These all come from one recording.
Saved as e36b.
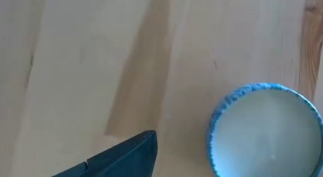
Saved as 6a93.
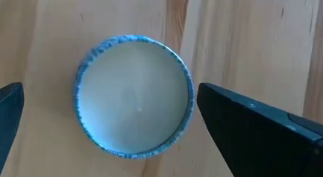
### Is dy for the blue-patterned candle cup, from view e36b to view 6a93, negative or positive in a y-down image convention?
negative

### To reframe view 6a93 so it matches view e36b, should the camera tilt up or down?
up

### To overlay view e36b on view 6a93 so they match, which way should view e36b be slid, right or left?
left

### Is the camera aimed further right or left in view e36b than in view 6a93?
left

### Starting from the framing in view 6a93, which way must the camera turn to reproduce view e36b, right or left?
left

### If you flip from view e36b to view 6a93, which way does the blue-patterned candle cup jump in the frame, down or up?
up

